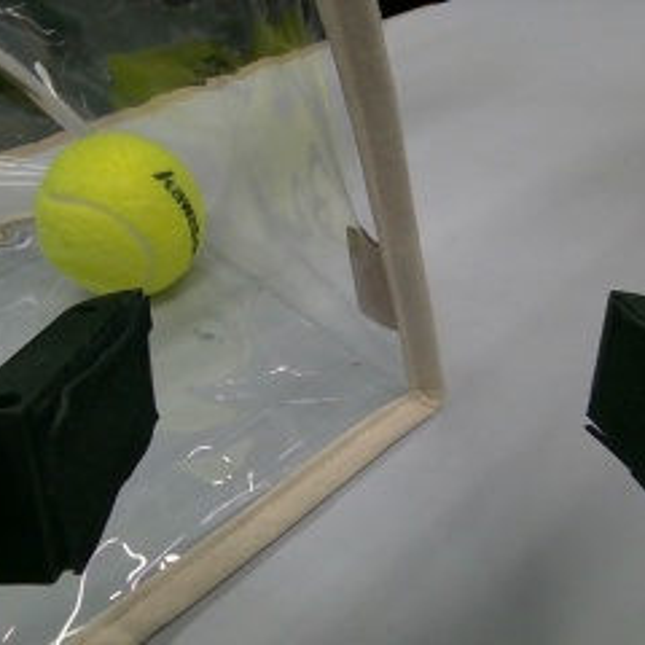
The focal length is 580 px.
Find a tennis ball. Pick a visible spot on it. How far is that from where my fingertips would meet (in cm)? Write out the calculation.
Where the fingertips would meet: at (386, 356), depth ≈ 11.2 cm
Tennis ball: at (116, 210), depth ≈ 21.5 cm
Ahead = object depth − fingertip depth = 21.5 − 11.2 = 10.3 cm
Right of the fingertips ≈ -9.0 cm
Down from the fingertips ≈ -4.8 cm
Distance = √(ahead² + right² + down²) = √(10.3² + (-9.0)² + (-4.8)²) = 14.5 cm
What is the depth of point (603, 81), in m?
0.402
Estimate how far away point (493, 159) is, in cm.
32.3
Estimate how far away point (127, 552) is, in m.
0.157
